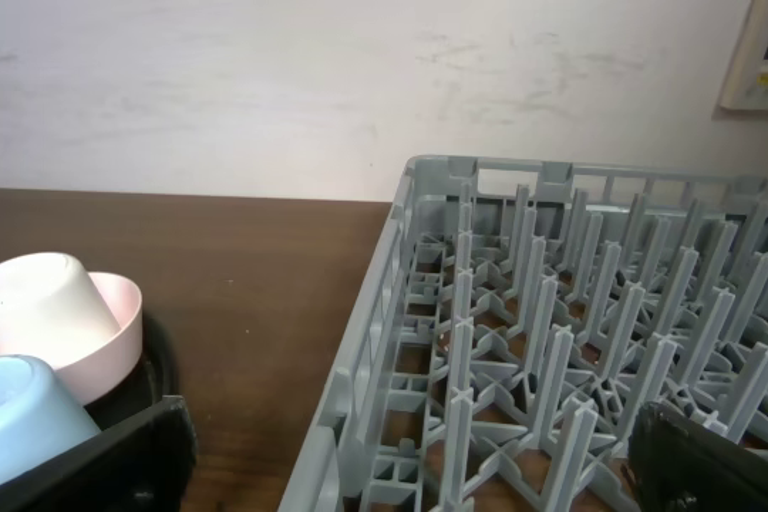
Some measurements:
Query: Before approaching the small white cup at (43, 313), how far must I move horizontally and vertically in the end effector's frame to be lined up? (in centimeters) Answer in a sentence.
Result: The sideways and vertical offset from the gripper's axis to the small white cup at (43, 313) is 22.4 centimeters to the left and 7.7 centimeters down.
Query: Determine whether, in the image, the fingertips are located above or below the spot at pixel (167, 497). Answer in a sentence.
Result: In the image, the fingertips are above the spot at pixel (167, 497).
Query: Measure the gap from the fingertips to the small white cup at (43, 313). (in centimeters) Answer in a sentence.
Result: The distance from the fingertips to the small white cup at (43, 313) is 28.8 centimeters.
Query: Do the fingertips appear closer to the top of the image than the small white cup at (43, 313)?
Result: No.
